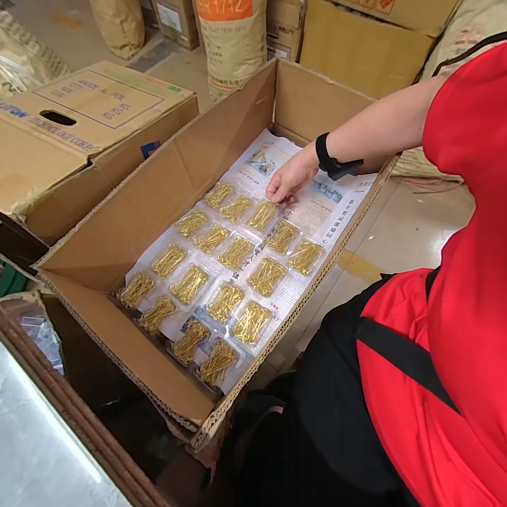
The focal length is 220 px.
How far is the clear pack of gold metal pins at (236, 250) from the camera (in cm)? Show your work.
Endpoints: (245, 238), (225, 267)
Actual size ≈ 7.4 cm
Size in the image = √((245 − 225)² + (267 − 238)²) = 35 px
Distance from the camera = focal length × actual size / size in the image = 220 × 7.4 / 35 = 46.5 cm
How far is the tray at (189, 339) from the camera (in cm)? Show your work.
Endpoints: (204, 324), (176, 359)
Actual size ≈ 8.4 cm
Size in the image = √((204 − 176)² + (359 − 324)²) = 45 px
Distance from the camera = focal length × actual size / size in the image = 220 × 8.4 / 45 = 41.1 cm
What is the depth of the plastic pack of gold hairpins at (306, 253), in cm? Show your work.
Endpoints: (315, 242), (296, 270)
Actual size ≈ 7.1 cm
Size in the image = √((315 − 296)² + (270 − 242)²) = 34 px
Distance from the camera = focal length × actual size / size in the image = 220 × 7.1 / 34 = 45.9 cm
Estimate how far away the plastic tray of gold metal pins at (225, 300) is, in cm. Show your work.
Endpoints: (236, 286), (213, 318)
Actual size ≈ 7.9 cm
Size in the image = √((236 − 213)² + (318 − 286)²) = 39 px
Distance from the camera = focal length × actual size / size in the image = 220 × 7.9 / 39 = 44.6 cm
